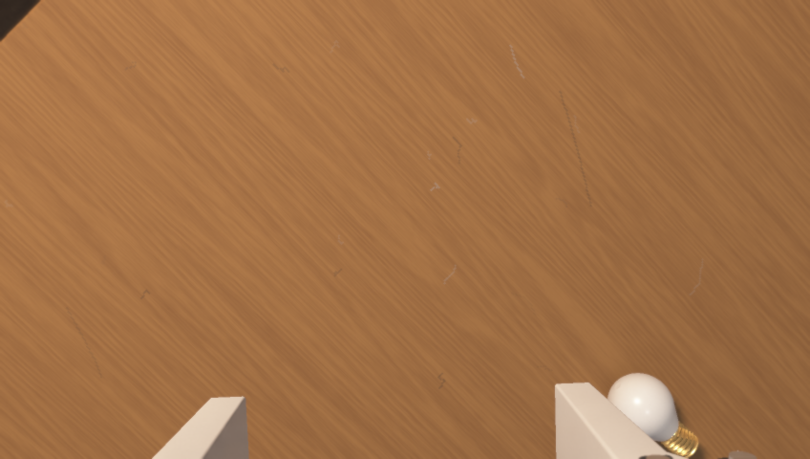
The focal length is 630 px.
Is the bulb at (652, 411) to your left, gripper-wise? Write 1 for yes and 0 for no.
0
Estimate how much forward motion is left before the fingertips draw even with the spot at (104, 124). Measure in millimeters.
roughly 91 millimeters
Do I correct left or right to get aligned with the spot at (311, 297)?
left
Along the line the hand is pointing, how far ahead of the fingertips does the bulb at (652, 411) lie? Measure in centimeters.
roughly 7.3 centimeters
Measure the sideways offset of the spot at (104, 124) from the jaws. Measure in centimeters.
left 11.6 centimeters
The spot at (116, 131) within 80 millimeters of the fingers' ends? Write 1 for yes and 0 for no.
0
